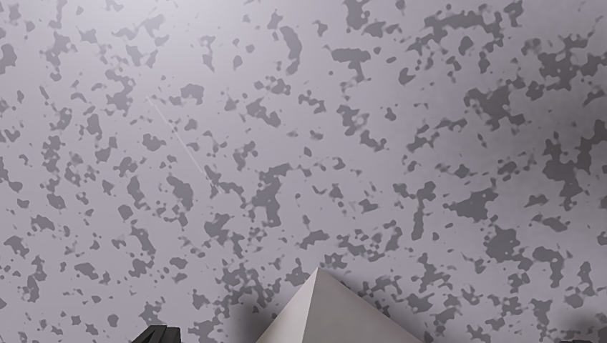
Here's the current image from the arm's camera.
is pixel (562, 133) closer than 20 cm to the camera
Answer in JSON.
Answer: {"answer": true}
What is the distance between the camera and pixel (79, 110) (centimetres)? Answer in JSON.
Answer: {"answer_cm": 11.6}
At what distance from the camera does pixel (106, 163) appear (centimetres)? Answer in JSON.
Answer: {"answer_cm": 11.8}
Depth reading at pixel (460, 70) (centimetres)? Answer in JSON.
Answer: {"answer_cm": 10.5}
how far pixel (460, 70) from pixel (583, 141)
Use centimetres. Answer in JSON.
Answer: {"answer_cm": 2.7}
